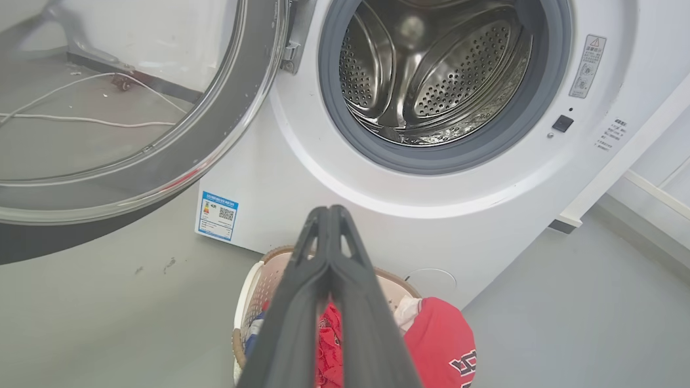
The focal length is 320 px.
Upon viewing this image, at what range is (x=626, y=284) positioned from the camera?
114.3 cm

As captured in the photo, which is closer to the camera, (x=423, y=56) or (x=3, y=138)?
(x=3, y=138)

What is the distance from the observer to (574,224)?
4.279 ft

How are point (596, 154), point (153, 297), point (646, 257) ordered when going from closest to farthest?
point (596, 154), point (153, 297), point (646, 257)

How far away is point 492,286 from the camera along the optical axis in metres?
0.90

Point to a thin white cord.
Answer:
(57, 119)

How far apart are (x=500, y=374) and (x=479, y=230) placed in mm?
348

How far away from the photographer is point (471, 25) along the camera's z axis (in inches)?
28.95

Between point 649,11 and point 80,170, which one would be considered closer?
point 80,170

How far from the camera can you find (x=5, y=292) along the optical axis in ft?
1.58

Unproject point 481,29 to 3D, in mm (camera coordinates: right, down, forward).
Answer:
(313, -378, 734)

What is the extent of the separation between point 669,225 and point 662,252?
15.6cm

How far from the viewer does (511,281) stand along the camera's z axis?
0.94 m

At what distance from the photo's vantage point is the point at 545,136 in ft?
1.62

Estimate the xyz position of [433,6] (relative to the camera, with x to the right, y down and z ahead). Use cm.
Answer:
(19.9, -42.5, 72.4)

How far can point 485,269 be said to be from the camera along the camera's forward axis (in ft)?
2.11

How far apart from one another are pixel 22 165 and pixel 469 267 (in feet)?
2.17

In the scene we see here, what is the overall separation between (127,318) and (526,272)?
103.9 cm
